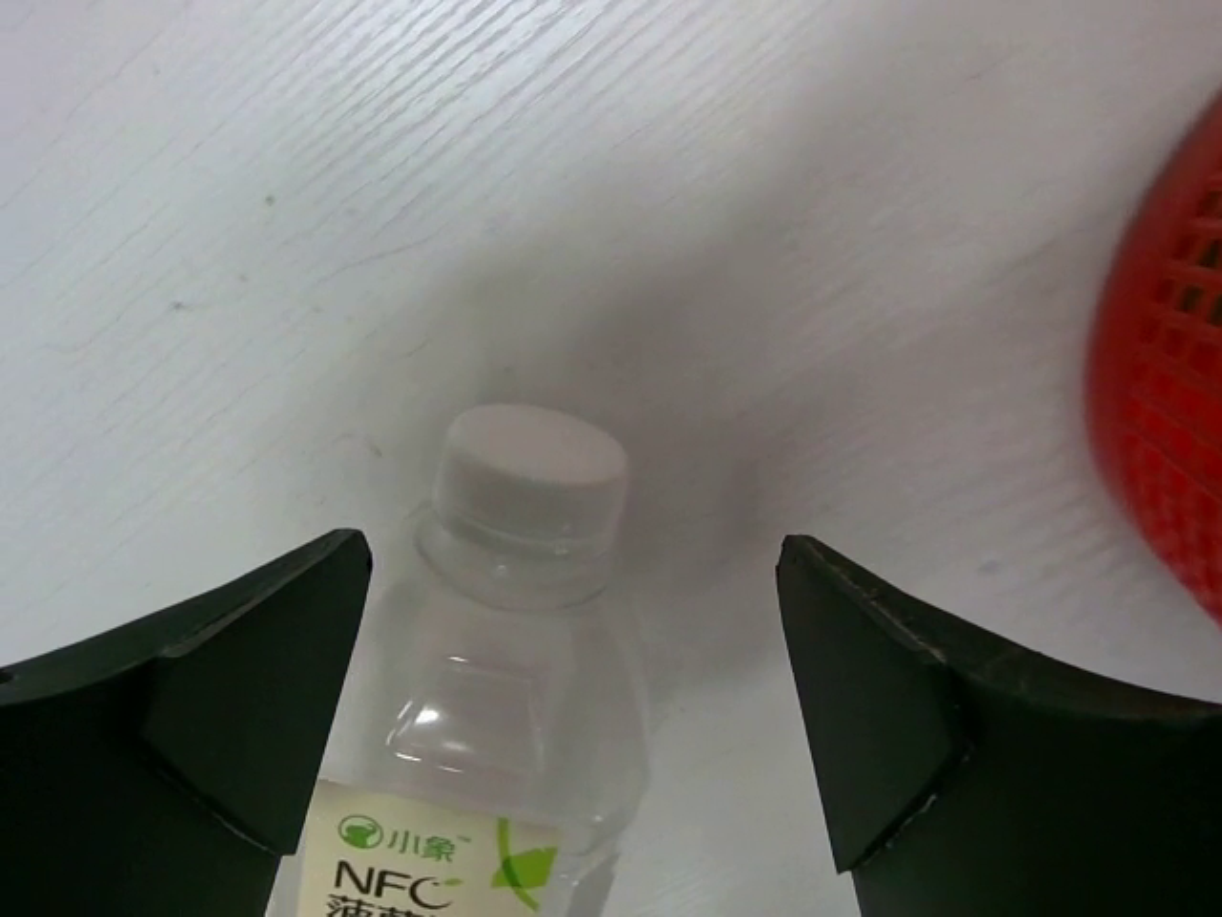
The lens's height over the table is eighteen centimetres.
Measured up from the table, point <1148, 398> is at two centimetres.
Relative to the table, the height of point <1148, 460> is two centimetres.
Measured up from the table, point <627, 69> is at zero centimetres.
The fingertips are five centimetres off the table.
